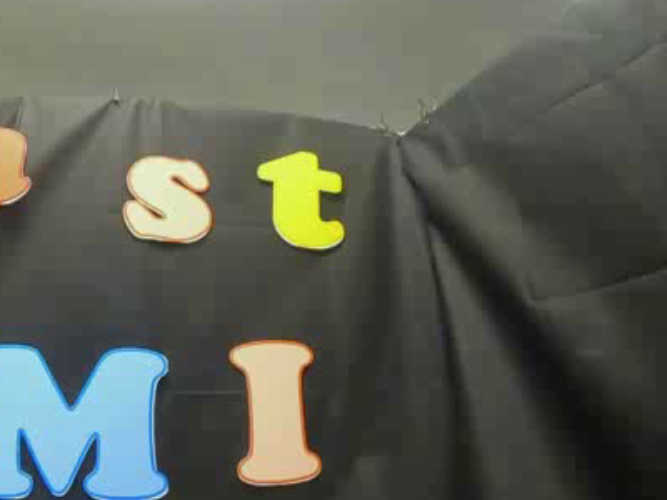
Q1. Looking at this photo, is the surface at (416, 160) or the surface at (499, 342) farther from where the picture was taken?
A1. surface at (416, 160)

Q2. As seen in the photo, which lies farther from the camera: the surface at (75, 155) or the surface at (27, 69)?
A2. surface at (27, 69)

Q3. Quick one: depth of the surface at (330, 395)? [cm] No need to be exact. Leave out the unit.
A3. 98

Q4. how much deeper in the frame is the surface at (402, 79) than the surface at (119, 289)
[cm] No need to be exact. Leave out the unit.
A4. 165

